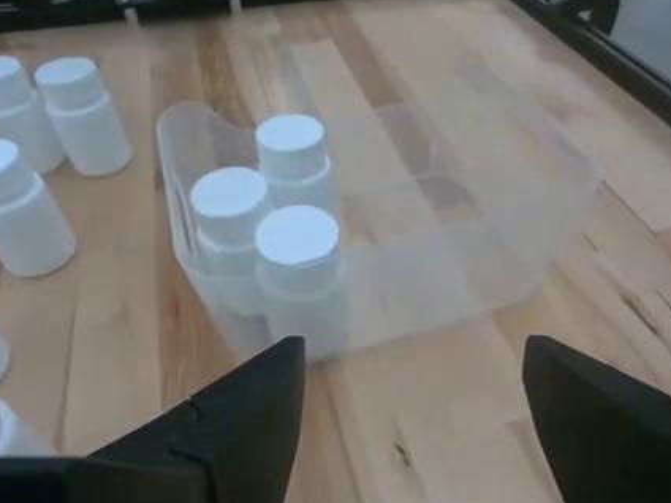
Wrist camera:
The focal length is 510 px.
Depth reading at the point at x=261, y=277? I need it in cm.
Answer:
approximately 22.2 centimeters
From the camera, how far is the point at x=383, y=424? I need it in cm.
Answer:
approximately 23.5 centimeters
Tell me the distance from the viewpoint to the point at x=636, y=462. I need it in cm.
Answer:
approximately 6.5 centimeters
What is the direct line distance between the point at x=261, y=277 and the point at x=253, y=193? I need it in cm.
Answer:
approximately 4.1 centimeters
